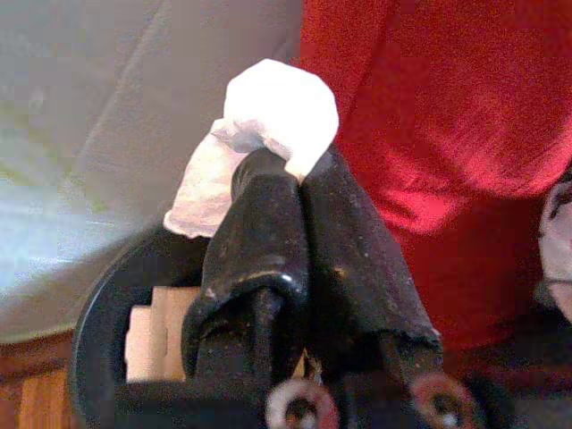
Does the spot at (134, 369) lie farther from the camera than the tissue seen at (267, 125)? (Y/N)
Y
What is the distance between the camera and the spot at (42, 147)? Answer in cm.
33.3
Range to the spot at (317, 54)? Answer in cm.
19.5
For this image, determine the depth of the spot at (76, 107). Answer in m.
0.307
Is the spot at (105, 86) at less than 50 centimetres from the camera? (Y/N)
Y
